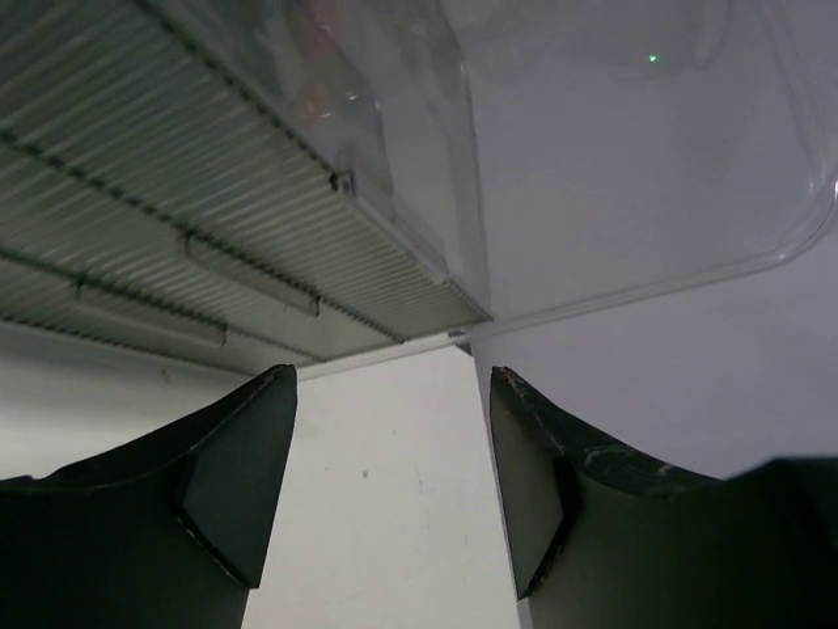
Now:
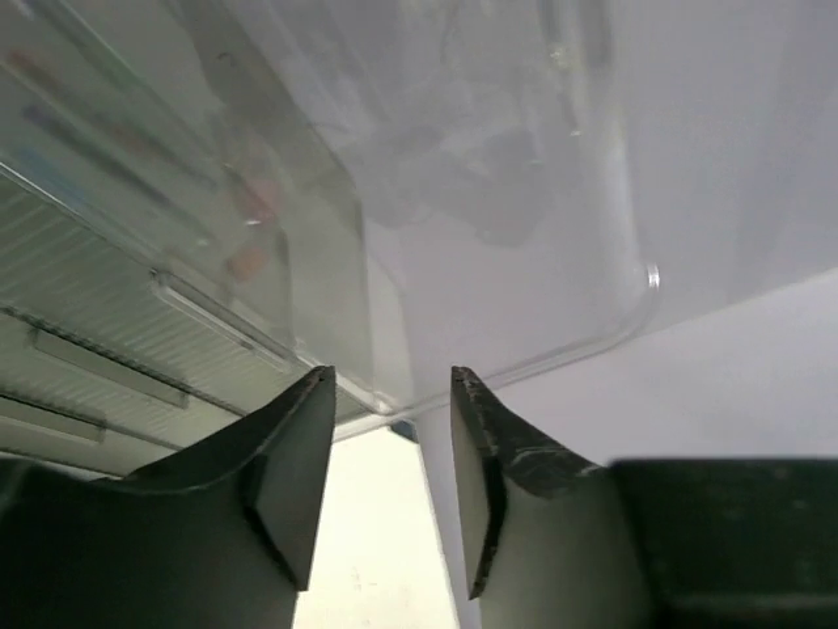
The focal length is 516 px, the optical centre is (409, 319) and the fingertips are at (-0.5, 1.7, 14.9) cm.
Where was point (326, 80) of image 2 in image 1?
out of view
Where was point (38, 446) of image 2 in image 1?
[162, 346]
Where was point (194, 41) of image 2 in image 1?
out of view
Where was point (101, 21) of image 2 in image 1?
out of view
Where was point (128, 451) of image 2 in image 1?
[245, 354]
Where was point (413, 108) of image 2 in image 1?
out of view
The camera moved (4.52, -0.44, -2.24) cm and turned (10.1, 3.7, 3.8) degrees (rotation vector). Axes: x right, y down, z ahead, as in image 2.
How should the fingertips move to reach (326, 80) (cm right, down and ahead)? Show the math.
Same point in image 1: out of view, so can't triangulate
Depth ≈ 32.4 cm
Right of the camera = (x - centre x) · depth / focal length = (326 - 409) · 32.4 / 516 = -5.2 cm
Down from the camera = (y - centre y) · depth / focal length = (80 - 319) · 32.4 / 516 = -15.0 cm
From the fingertips = (right, down, depth) - fingertips = (-5.2, -15.0, 32.4) - (-0.5, 1.7, 14.9) = (-4.7, -16.7, 17.5) cm
Is that point where the fingertips would close? no
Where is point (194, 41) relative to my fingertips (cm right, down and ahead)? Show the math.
Same point in image 1: out of view, so can't triangulate
Depth ≈ 28.2 cm
Right of the camera ≈ -11.9 cm
Down from the camera ≈ -15.4 cm
From the fingertips = (right, down, depth) - fingertips = (-11.9, -15.4, 28.2) - (-0.5, 1.7, 14.9) = (-11.4, -17.1, 13.3) cm
Is that point where the fingertips would close? no
